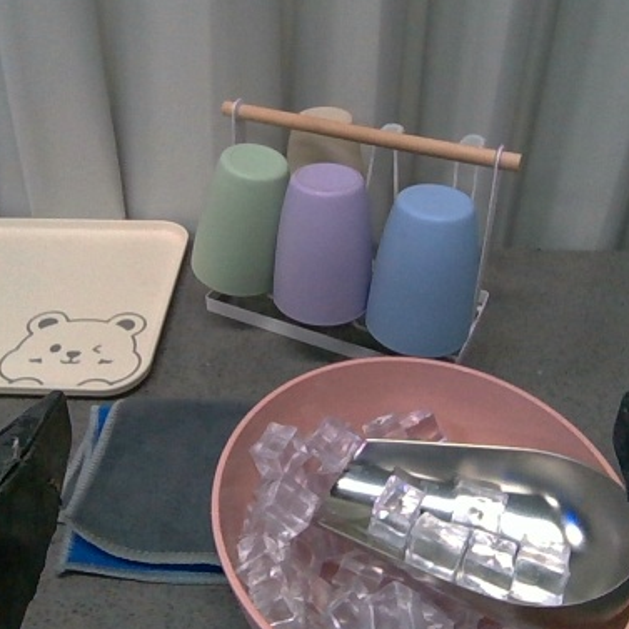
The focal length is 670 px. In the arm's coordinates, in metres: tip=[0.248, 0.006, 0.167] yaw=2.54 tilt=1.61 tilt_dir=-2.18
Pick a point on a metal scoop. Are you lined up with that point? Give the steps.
Metal scoop: at (558, 493)
Spot straight below the gripper: below the image
Error right in the image ≈ 0.123 m
Error up in the image ≈ 0.146 m
Image right, in the arm's axes = (cos(yaw), sin(yaw)) = (cos(2.54), sin(2.54)) = (-0.824, 0.566)
Image up, in the arm's axes = (-sin(yaw), cos(yaw)) = (-0.566, -0.824)
Move = error right · image right + error up · image up = 0.123 · (-0.824, 0.566) + 0.146 · (-0.566, -0.824) = (-0.184, -0.051) m
Target = tip + move = (0.248, 0.006) + (-0.184, -0.051) = (0.064, -0.045) m
Length of the move = √((-0.184)² + (-0.051)²) = 0.191 m
Lined up (within 0.02 m)? 0.191 ≥ 0.02, so no
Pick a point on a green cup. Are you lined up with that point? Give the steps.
Green cup: at (234, 244)
Spot straight below the gripper: below the image
Error right in the image ≈ -0.043 m
Error up in the image ≈ 0.386 m
Image right, in the arm's axes = (cos(yaw), sin(yaw)) = (cos(2.54), sin(2.54)) = (-0.824, 0.566)
Image up, in the arm's axes = (-sin(yaw), cos(yaw)) = (-0.566, -0.824)
Move = error right · image right + error up · image up = -0.043 · (-0.824, 0.566) + 0.386 · (-0.566, -0.824) = (-0.183, -0.342) m
Target = tip + move = (0.248, 0.006) + (-0.183, -0.342) = (0.065, -0.336) m
Length of the move = √((-0.183)² + (-0.342)²) = 0.388 m
Lined up (within 0.02 m)? 0.388 ≥ 0.02, so no
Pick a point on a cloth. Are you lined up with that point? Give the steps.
Cloth: at (137, 486)
Spot straight below the gripper: below the image
Error right in the image ≈ -0.102 m
Error up in the image ≈ 0.233 m
Image right, in the arm's axes = (cos(yaw), sin(yaw)) = (cos(2.54), sin(2.54)) = (-0.824, 0.566)
Image up, in the arm's axes = (-sin(yaw), cos(yaw)) = (-0.566, -0.824)
Move = error right · image right + error up · image up = -0.102 · (-0.824, 0.566) + 0.233 · (-0.566, -0.824) = (-0.048, -0.250) m
Target = tip + move = (0.248, 0.006) + (-0.048, -0.250) = (0.200, -0.244) m
Length of the move = √((-0.048)² + (-0.250)²) = 0.255 m
Lined up (within 0.02 m)? 0.255 ≥ 0.02, so no
